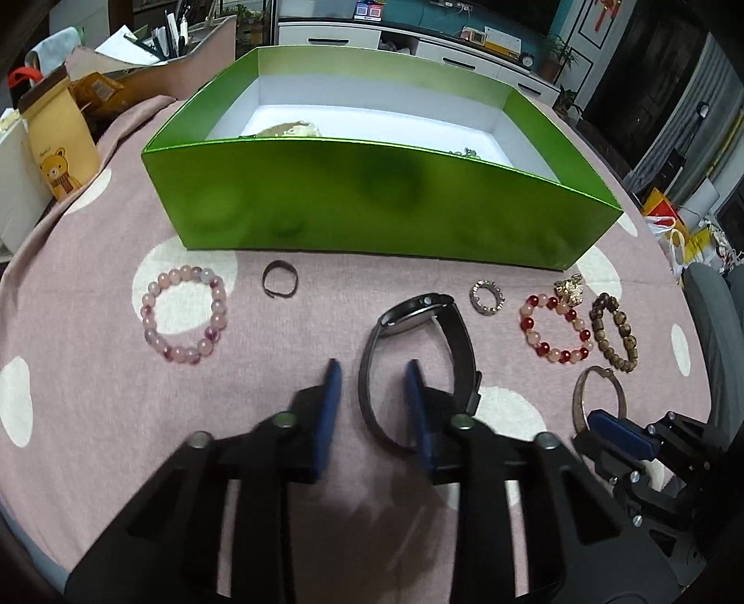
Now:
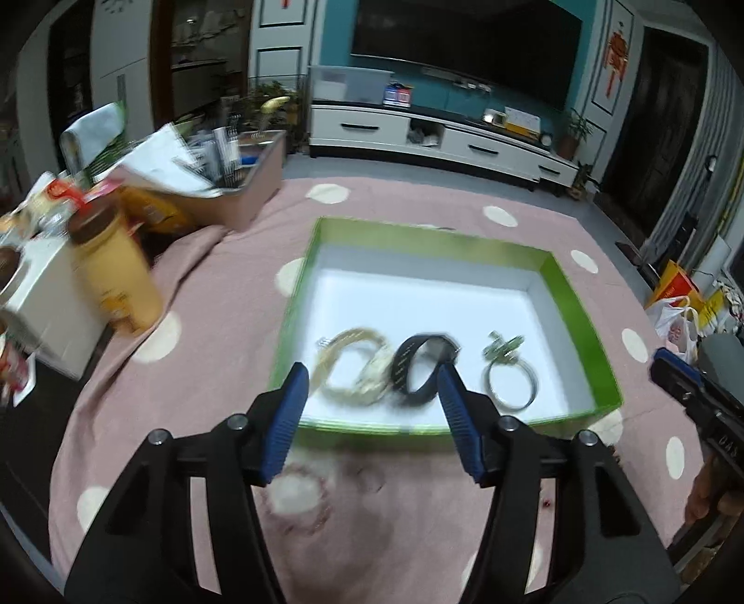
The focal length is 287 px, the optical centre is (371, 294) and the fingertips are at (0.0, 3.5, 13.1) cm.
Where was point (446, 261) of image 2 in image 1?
[397, 87]
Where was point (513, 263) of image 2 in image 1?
[474, 96]
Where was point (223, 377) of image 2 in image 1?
[141, 199]
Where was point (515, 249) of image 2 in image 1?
[473, 78]
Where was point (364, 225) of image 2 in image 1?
[303, 49]
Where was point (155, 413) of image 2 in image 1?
[71, 256]
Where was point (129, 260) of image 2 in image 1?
[70, 117]
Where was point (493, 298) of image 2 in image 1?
[453, 130]
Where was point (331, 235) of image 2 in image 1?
[269, 66]
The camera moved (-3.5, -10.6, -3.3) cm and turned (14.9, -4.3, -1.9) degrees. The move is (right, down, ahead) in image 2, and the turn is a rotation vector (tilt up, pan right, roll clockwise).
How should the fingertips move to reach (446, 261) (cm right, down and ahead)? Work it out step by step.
Match in image 1: (397, 87)
Lens distortion: too large to triangulate
Depth by eye ≈ 30.9 cm
Right of the camera ≈ 8.3 cm
Down from the camera ≈ -3.7 cm
Offset = (right, down, depth) - fingertips = (8.3, -3.7, 30.9) - (0.0, 3.5, 13.1) = (8.3, -7.2, 17.8) cm
If I closed now, would that point be between the fingertips? no
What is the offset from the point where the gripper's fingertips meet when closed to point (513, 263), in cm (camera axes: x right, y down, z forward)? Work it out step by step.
Match in image 1: (474, 96)
Lens distortion: too large to triangulate
Depth by eye ≈ 30.8 cm
Right of the camera ≈ 16.7 cm
Down from the camera ≈ -3.7 cm
Offset = (right, down, depth) - fingertips = (16.7, -3.7, 30.8) - (0.0, 3.5, 13.1) = (16.7, -7.2, 17.7) cm
If I closed now, would that point be between the fingertips? no
